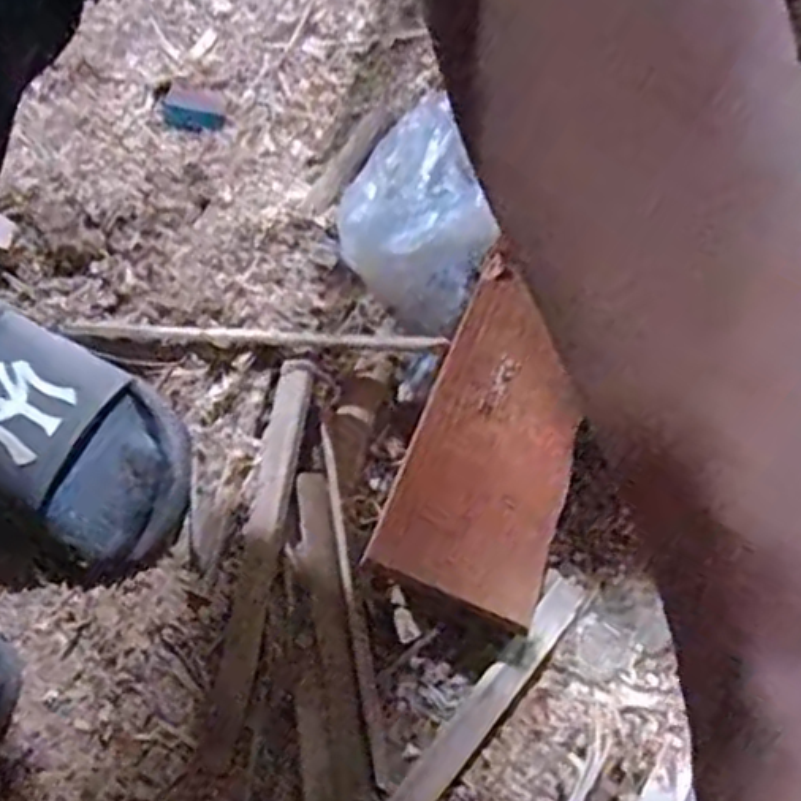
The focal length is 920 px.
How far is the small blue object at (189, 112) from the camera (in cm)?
64.9
